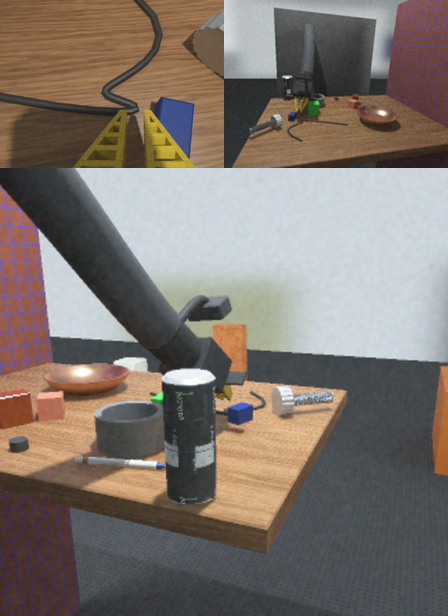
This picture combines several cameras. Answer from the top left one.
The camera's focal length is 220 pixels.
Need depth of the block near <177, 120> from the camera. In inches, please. Around 5.4in.
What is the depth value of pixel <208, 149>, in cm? Around 15.5cm.
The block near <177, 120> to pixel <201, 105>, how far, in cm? Around 4.2cm.
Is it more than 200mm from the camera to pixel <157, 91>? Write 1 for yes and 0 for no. 0
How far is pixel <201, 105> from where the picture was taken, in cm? Around 16.6cm.
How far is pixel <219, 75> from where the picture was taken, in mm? Around 174mm.
